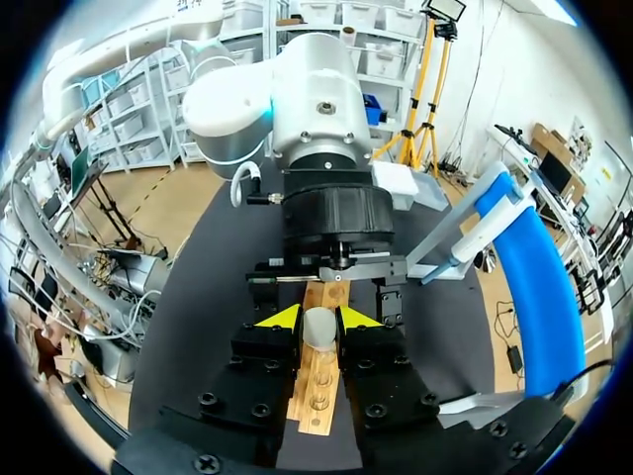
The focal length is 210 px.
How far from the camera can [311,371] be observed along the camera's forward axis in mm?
203

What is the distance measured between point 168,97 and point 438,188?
7.894 feet

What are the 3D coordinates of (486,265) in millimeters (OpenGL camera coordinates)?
(1340, -282, -1280)

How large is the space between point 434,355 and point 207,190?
2046 mm

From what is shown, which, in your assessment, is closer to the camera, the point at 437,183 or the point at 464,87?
the point at 437,183

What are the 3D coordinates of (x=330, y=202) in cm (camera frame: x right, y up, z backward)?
(0.5, 1.3, -9.5)

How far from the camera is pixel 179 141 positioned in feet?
5.914

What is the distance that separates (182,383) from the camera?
0.222 meters

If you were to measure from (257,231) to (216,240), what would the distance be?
10.0cm

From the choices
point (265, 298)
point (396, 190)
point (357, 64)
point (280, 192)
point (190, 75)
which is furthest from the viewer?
point (190, 75)

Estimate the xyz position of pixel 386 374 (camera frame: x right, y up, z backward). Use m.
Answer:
(0.028, -0.061, -0.070)

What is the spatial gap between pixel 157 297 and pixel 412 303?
1202mm

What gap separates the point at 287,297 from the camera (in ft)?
1.161

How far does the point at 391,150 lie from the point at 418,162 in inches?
13.33

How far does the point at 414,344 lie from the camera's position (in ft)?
0.964

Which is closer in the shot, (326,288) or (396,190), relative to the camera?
(326,288)

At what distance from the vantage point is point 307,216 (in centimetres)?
9.8

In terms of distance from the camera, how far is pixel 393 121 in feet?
5.210

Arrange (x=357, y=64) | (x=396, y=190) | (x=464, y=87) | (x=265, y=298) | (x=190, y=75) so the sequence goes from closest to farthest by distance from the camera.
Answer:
1. (x=265, y=298)
2. (x=396, y=190)
3. (x=357, y=64)
4. (x=190, y=75)
5. (x=464, y=87)

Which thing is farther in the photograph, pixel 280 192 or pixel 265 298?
pixel 280 192

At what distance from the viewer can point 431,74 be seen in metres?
1.434

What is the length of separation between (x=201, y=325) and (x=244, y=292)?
107 millimetres

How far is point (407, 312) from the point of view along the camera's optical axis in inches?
13.22
